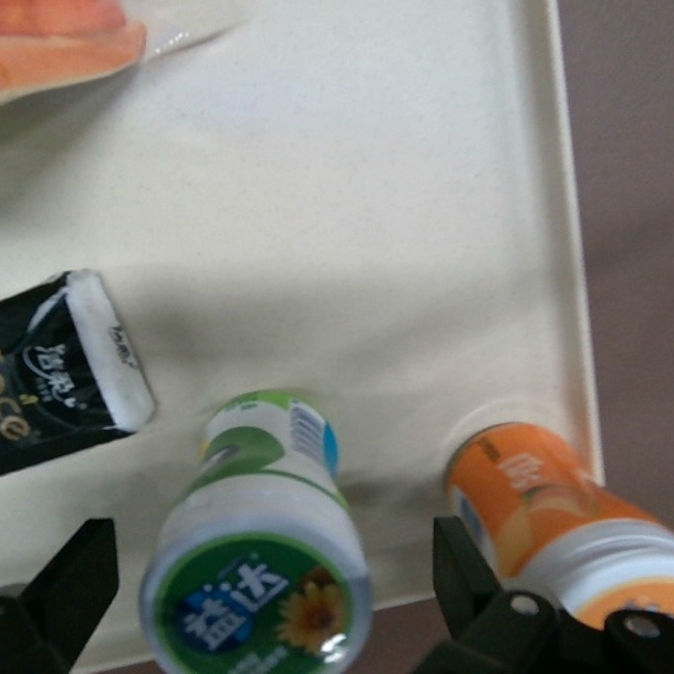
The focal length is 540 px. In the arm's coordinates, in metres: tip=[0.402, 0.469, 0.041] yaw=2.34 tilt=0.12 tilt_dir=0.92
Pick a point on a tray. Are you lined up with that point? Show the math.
Tray: at (318, 202)
Where the gripper would land: (279, 523)
Gap right in the image ≈ 0.014 m
Gap up in the image ≈ 0.089 m
Image right, in the arm's axes = (cos(yaw), sin(yaw)) = (cos(2.34), sin(2.34)) = (-0.696, 0.718)
Image up, in the arm's axes = (-sin(yaw), cos(yaw)) = (-0.718, -0.696)
Move = gap right × image right + gap up × image up = 0.014 × (-0.696, 0.718) + 0.089 × (-0.718, -0.696) = (-0.074, -0.052) m
New position = tip + move = (0.402, 0.469) + (-0.074, -0.052) = (0.328, 0.417) m
Length of the move = √((-0.074)² + (-0.052)²) = 0.090 m
Lined up (within 0.02 m)? 0.090 ≥ 0.02, so no
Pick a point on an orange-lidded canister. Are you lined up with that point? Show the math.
Orange-lidded canister: at (549, 530)
Where the gripper would land: (279, 523)
Gap right in the image ≈ 0.074 m
Gap up in the image ≈ 0.003 m
Image right, in the arm's axes = (cos(yaw), sin(yaw)) = (cos(2.34), sin(2.34)) = (-0.696, 0.718)
Image up, in the arm's axes = (-sin(yaw), cos(yaw)) = (-0.718, -0.696)
Move = gap right × image right + gap up × image up = 0.074 × (-0.696, 0.718) + 0.003 × (-0.718, -0.696) = (-0.054, 0.051) m
New position = tip + move = (0.402, 0.469) + (-0.054, 0.051) = (0.348, 0.520) m
Length of the move = √((-0.054)² + 0.051²) = 0.074 m
Lined up (within 0.02 m)? 0.074 ≥ 0.02, so no
